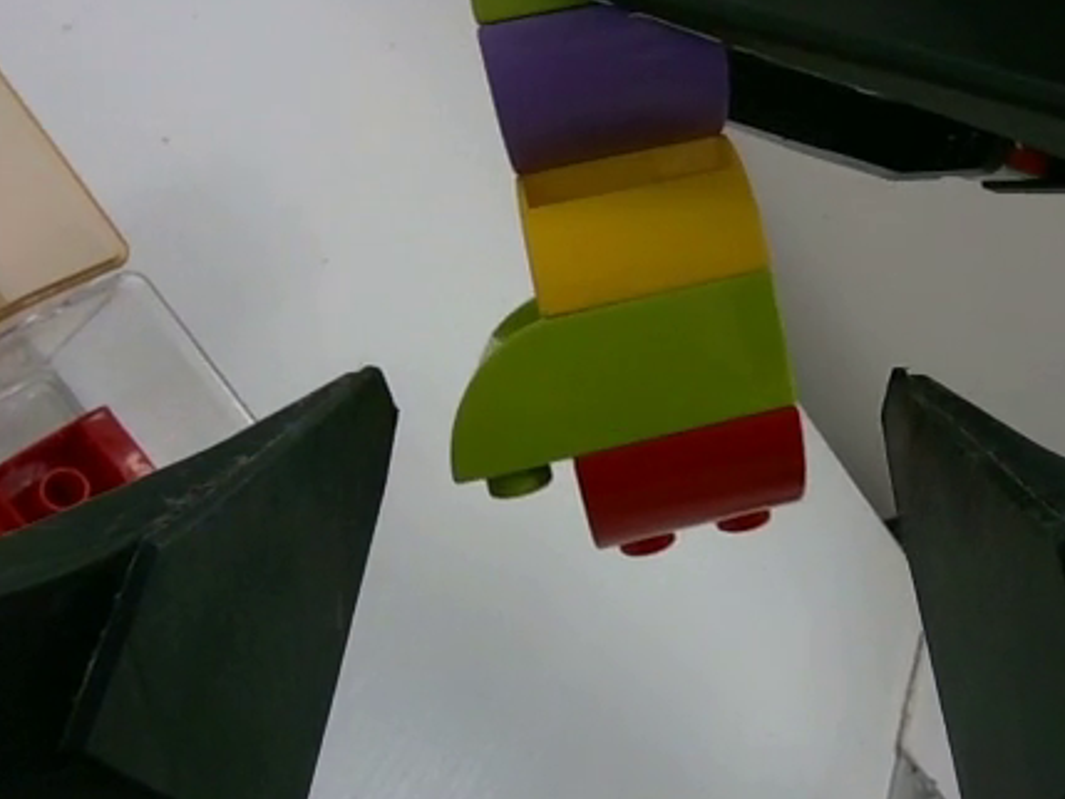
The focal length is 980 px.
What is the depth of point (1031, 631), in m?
0.090
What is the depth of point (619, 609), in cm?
46.2
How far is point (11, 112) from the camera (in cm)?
28.0
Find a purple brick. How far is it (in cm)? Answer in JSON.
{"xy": [599, 80], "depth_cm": 12.6}
